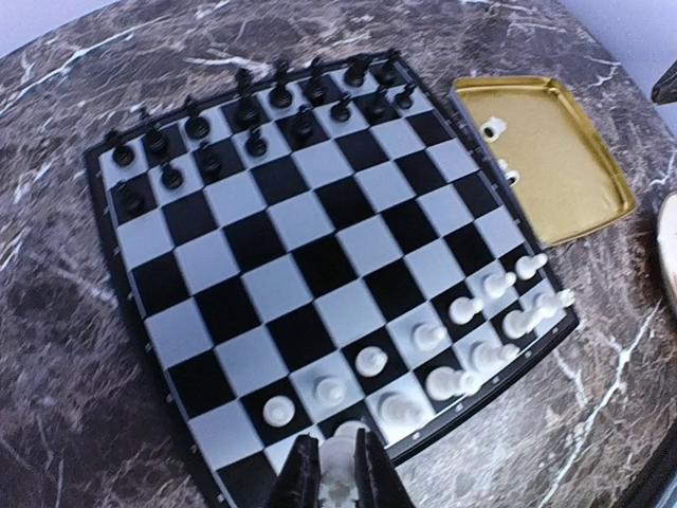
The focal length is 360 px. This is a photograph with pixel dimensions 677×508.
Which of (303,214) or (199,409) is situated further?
(303,214)

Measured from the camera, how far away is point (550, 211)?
10.79 inches

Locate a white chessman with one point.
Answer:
[336,478]

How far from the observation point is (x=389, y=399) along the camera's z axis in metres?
0.192

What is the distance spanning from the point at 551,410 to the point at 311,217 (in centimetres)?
22.4

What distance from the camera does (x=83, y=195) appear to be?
0.228 meters

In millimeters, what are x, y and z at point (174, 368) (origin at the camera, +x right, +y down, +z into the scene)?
(-87, 64, 185)

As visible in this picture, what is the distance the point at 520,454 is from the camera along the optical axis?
205mm

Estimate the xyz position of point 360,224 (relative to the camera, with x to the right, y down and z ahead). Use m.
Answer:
(0.019, -0.019, 0.228)

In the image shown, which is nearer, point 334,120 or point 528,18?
point 334,120

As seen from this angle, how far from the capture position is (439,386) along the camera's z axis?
194mm

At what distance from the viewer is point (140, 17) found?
0.300 metres

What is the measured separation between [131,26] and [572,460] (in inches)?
22.53

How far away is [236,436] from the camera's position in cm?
17.7

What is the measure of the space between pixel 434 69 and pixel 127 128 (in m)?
0.285

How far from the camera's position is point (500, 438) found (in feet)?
0.683

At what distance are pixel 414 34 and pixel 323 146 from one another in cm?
20.6
